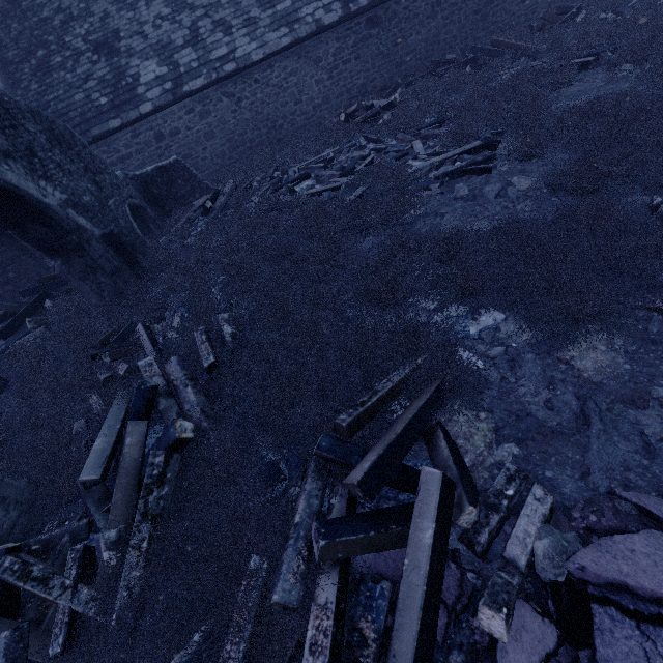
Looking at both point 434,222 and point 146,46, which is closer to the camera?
point 434,222

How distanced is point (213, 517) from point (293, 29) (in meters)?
14.1

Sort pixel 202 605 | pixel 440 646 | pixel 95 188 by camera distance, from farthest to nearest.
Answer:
pixel 95 188
pixel 202 605
pixel 440 646

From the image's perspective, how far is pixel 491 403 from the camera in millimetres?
3145

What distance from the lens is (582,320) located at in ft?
11.3

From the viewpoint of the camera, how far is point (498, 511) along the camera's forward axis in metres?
2.50

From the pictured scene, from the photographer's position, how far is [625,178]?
469cm

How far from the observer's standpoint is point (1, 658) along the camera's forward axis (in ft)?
8.46

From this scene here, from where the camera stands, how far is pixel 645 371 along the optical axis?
9.52ft

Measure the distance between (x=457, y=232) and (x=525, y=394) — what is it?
2.67 metres

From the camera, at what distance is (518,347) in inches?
138

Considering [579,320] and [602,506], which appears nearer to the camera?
[602,506]

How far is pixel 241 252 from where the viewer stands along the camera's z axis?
21.4 feet

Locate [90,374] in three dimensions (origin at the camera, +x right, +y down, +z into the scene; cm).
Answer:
(-381, 68, 525)

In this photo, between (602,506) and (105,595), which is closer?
(602,506)

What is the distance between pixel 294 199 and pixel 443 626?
7927mm

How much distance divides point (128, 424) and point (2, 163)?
5.22 metres

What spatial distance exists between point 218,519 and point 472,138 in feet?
26.8

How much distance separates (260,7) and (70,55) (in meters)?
6.59

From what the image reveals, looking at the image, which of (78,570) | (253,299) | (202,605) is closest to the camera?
(202,605)

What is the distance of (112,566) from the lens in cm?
276

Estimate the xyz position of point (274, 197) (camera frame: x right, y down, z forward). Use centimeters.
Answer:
(-149, -348, 859)

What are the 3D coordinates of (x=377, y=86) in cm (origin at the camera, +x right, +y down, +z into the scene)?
(174, -925, 1252)
